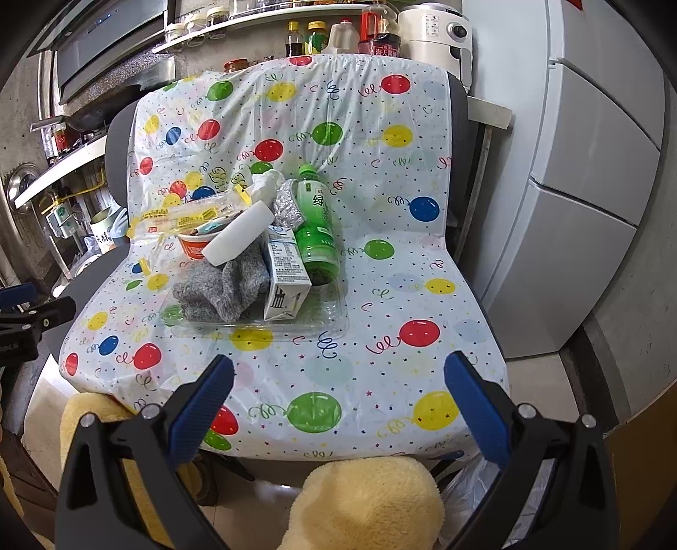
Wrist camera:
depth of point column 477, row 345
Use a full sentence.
Along the camera's viewing axis, point column 477, row 345 is 27.7 cm out.
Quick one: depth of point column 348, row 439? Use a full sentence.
Seen from the camera, point column 348, row 439 lies at a depth of 21.9 cm.
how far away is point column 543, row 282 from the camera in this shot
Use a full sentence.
The camera is separated from point column 543, row 282 by 51.0 cm.
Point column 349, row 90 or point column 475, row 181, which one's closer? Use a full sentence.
In this photo, of point column 475, row 181 and point column 349, row 90, the one closer to the camera is point column 349, row 90.
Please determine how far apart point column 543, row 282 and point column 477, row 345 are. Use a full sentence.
Point column 543, row 282 and point column 477, row 345 sit about 43.2 cm from each other.
